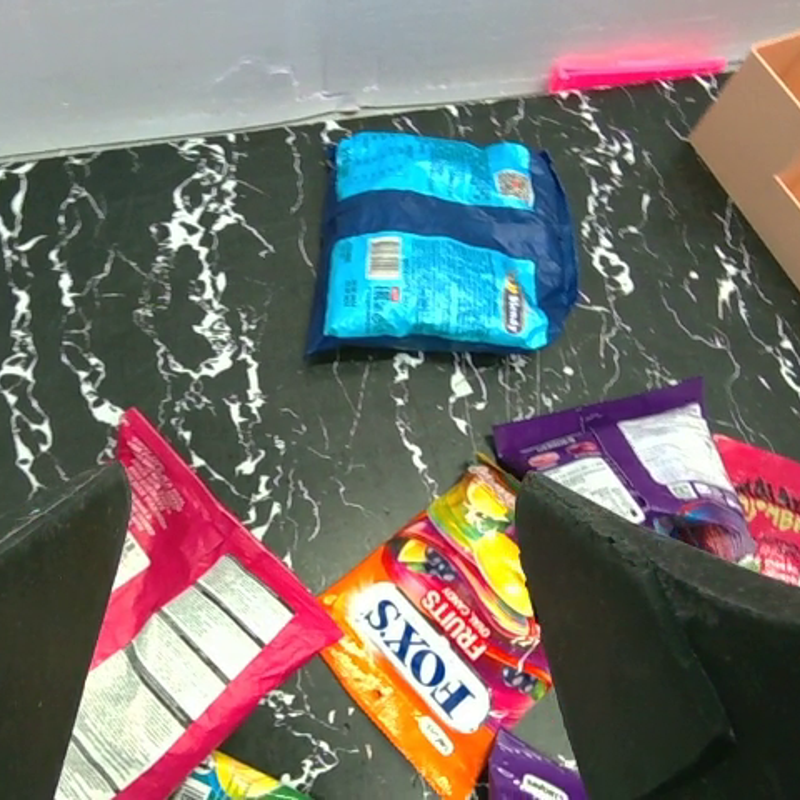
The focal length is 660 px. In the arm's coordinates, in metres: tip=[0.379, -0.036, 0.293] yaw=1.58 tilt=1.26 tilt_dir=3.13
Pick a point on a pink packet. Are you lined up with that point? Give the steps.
Pink packet: pixel (210, 624)
Spot straight below the gripper: (305, 602)
Gap right in the picture ≈ -0.055 m
Gap up in the picture ≈ -0.013 m
Picture right, in the arm's axes = (cos(yaw), sin(yaw)) = (cos(1.58), sin(1.58)) = (-0.009, 1.000)
Picture up, in the arm's axes = (-sin(yaw), cos(yaw)) = (-1.000, -0.009)
Move = gap right · picture right + gap up · picture up = -0.055 · (-0.009, 1.000) + (-0.013) · (-1.000, -0.009) = (0.013, -0.055) m
Goal = tip + move = (0.379, -0.036) + (0.013, -0.055) = (0.392, -0.091) m
Length of the move = √(0.013² + (-0.055)²) = 0.057 m
Lined up (within 0.02 m)? 0.057 ≥ 0.02, so no
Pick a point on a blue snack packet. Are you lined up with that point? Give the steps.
Blue snack packet: pixel (447, 234)
Spot straight below the gripper: (305, 602)
Gap right in the picture ≈ 0.094 m
Gap up in the picture ≈ 0.242 m
Picture right, in the arm's axes = (cos(yaw), sin(yaw)) = (cos(1.58), sin(1.58)) = (-0.009, 1.000)
Picture up, in the arm's axes = (-sin(yaw), cos(yaw)) = (-1.000, -0.009)
Move = gap right · picture right + gap up · picture up = 0.094 · (-0.009, 1.000) + 0.242 · (-1.000, -0.009) = (-0.243, 0.092) m
Goal = tip + move = (0.379, -0.036) + (-0.243, 0.092) = (0.136, 0.056) m
Length of the move = √((-0.243)² + 0.092²) = 0.260 m
Lined up (within 0.02 m)? 0.260 ≥ 0.02, so no
